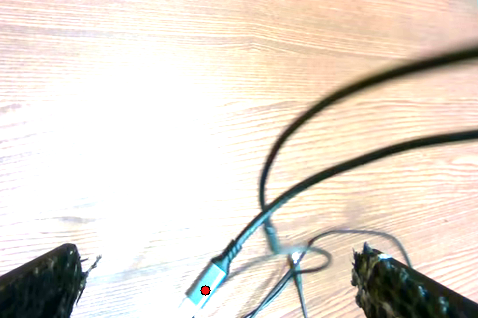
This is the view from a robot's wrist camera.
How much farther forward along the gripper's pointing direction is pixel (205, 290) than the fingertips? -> around 165 millimetres
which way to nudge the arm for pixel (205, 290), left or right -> left
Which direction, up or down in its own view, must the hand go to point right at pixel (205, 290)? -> down
